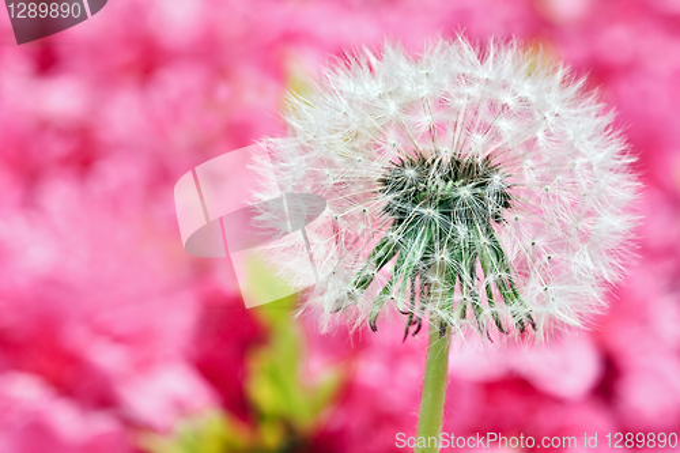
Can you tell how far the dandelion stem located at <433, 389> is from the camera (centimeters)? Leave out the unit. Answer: 10.5
